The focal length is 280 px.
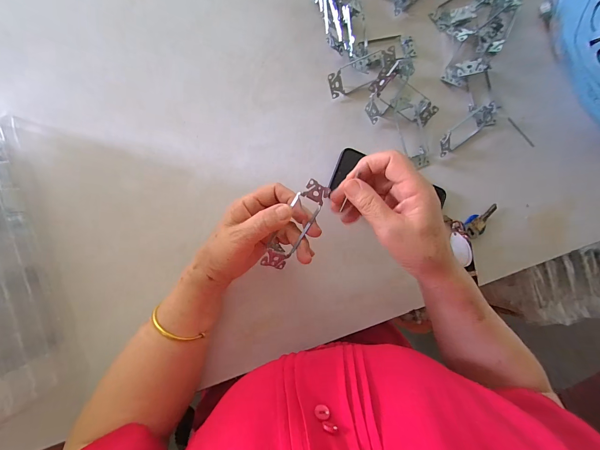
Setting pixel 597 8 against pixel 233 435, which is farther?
pixel 597 8

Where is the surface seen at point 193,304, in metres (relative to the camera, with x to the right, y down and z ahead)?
(-0.119, 0.089, 0.311)

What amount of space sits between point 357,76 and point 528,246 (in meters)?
0.37

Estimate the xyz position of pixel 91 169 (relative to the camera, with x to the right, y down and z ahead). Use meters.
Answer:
(-0.275, -0.074, 0.367)

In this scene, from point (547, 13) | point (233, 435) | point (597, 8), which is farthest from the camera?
point (547, 13)

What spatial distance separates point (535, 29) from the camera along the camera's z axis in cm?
45.3

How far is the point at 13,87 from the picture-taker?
1.180 feet

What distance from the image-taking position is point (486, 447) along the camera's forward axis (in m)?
0.20

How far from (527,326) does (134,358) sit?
982 millimetres

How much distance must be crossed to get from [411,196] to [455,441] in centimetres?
19.2

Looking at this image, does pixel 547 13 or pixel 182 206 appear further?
pixel 547 13

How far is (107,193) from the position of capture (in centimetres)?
36.8

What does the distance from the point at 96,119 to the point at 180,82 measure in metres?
0.12

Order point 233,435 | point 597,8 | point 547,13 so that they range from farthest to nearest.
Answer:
point 547,13 → point 597,8 → point 233,435

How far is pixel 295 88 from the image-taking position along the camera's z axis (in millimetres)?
401

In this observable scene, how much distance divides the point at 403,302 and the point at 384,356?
0.447 feet

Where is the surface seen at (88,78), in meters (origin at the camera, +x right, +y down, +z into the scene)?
(-0.286, -0.198, 0.374)

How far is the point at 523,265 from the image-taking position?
0.44 meters

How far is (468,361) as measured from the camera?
32.8 cm

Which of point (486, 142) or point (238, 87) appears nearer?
point (238, 87)

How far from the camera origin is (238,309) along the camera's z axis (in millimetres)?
384

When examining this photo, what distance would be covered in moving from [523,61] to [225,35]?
47.0cm

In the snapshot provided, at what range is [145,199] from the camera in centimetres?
37.6
